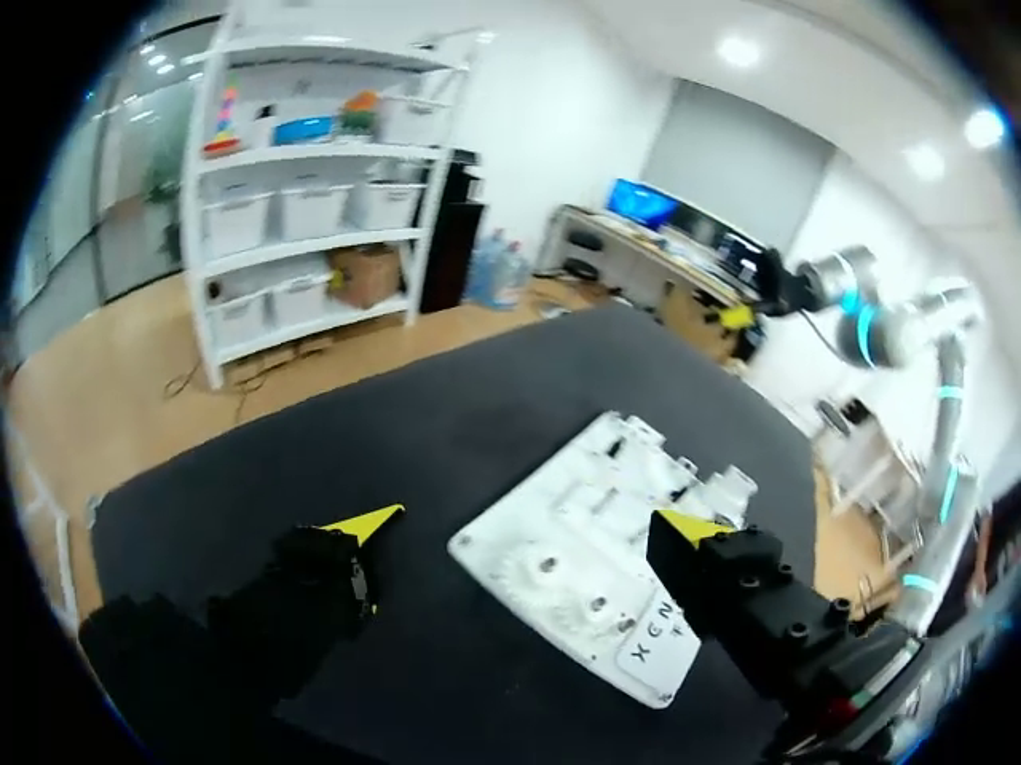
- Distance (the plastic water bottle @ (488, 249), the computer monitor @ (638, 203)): 156 cm
